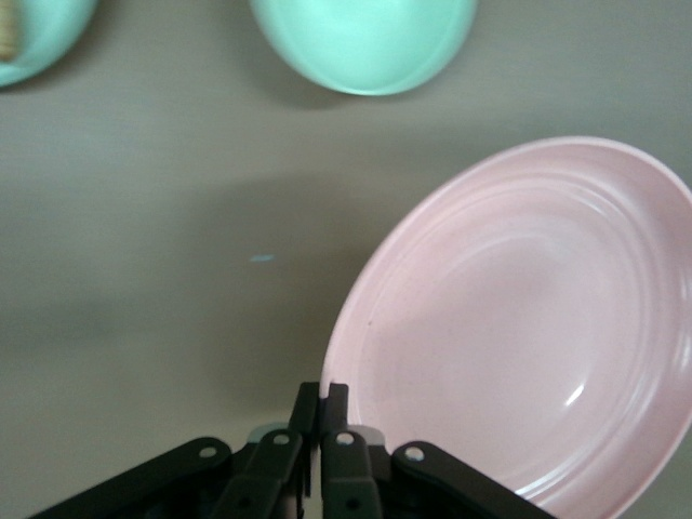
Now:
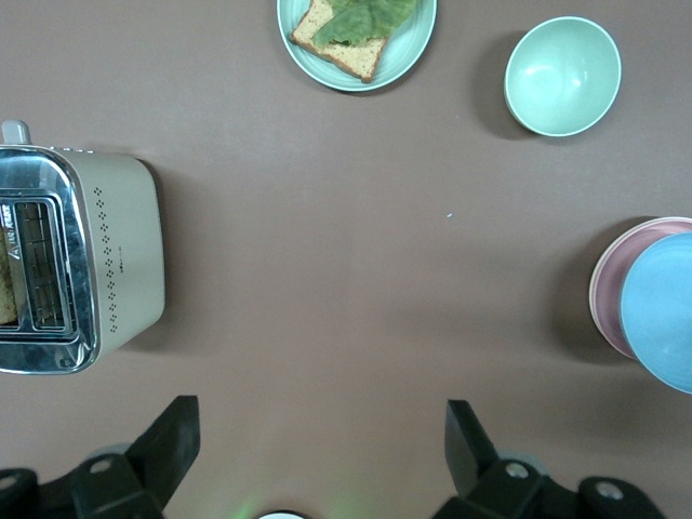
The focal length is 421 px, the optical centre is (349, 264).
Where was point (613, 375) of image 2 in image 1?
hidden
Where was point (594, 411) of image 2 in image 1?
hidden
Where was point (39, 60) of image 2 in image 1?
out of view
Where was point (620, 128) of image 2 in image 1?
[491, 52]
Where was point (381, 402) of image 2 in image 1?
out of view
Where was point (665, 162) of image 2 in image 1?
[568, 93]
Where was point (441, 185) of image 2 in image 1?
[232, 215]
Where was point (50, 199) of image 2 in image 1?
out of view
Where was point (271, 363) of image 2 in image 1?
out of view
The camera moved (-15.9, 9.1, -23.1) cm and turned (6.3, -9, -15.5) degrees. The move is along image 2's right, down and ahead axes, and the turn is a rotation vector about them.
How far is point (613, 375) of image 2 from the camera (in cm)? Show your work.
Match in image 1: hidden, so can't triangulate
Estimated depth ≈ 61.8 cm
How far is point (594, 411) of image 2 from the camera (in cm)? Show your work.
Match in image 1: hidden, so can't triangulate
Estimated depth ≈ 63.0 cm
